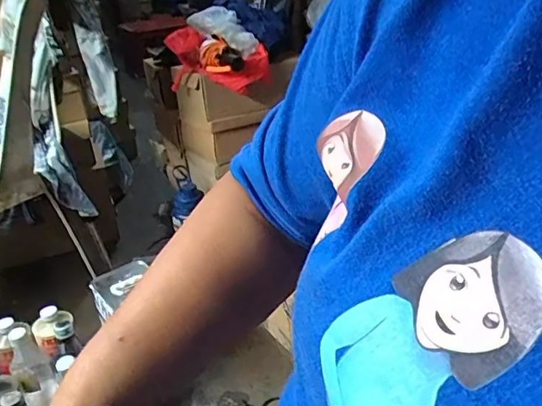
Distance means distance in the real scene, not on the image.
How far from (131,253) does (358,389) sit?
4.148 ft

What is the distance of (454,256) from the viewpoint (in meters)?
0.157

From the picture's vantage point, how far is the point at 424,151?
18.0cm

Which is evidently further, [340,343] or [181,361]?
[181,361]

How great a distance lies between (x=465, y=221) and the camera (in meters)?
0.159

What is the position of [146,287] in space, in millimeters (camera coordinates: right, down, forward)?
(-78, 53, 302)

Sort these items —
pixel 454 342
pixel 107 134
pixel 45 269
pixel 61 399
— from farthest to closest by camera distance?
1. pixel 107 134
2. pixel 45 269
3. pixel 61 399
4. pixel 454 342

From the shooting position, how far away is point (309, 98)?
0.850 feet

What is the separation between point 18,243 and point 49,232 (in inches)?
3.25

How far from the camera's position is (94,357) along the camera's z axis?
0.912ft

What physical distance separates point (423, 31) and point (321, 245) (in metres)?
0.093

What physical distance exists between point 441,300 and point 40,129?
106.5 cm

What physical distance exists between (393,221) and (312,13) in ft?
3.802

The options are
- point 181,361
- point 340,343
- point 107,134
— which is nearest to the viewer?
point 340,343

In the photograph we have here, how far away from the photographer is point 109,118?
100.6 centimetres

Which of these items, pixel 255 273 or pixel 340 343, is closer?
pixel 340 343

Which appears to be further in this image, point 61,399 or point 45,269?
point 45,269

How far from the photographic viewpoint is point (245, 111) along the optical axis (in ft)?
3.619

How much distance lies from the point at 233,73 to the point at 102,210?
2.239ft

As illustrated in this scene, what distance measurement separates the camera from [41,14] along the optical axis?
0.864 metres

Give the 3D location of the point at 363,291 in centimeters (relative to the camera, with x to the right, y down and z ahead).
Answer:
(3.2, 3.1, 16.7)

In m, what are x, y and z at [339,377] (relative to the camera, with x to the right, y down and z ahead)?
(0.023, 0.060, 0.165)

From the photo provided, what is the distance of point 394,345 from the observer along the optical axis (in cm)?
15.3
